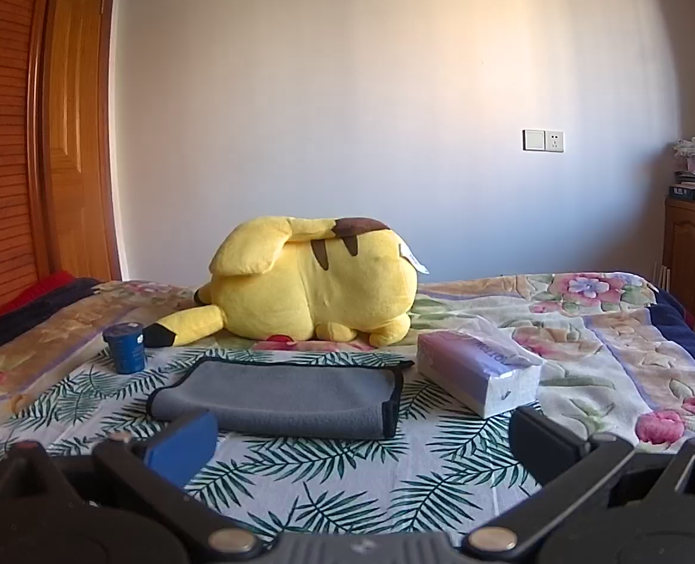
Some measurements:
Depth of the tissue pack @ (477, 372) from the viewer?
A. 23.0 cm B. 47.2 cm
B
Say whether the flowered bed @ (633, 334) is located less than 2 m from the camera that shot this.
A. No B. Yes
B
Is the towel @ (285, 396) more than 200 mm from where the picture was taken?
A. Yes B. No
A
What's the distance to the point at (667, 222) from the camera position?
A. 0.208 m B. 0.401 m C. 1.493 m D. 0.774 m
C
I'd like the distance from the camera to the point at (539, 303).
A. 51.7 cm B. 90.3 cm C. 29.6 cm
B
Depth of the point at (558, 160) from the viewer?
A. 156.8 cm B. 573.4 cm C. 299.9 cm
A
